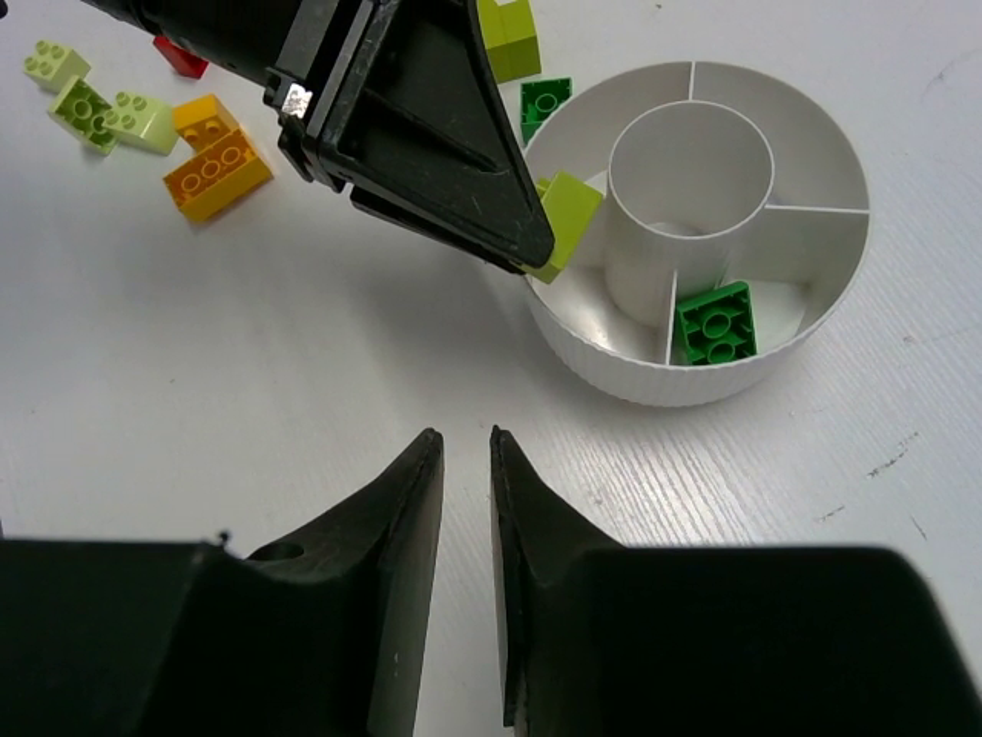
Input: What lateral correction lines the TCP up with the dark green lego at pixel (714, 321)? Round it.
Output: 11 cm right
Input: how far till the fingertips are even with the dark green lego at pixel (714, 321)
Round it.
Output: Roughly 11 cm
